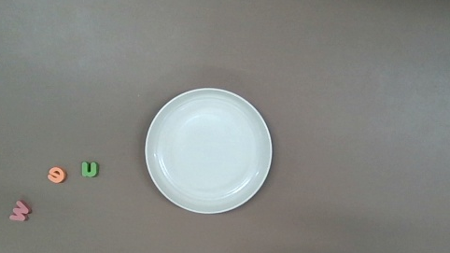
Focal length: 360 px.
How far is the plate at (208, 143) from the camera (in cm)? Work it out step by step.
Actual size ≈ 19.9 cm
Opposite edges: (145, 150), (271, 150)
Apparent size = 271 - 145 = 126 px
Depth = focal length × actual size / apparent size = 360 × 19.9 / 126 = 56.9 cm
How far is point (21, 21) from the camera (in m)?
0.562
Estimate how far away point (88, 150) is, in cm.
59.0
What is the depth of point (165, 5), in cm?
56.3
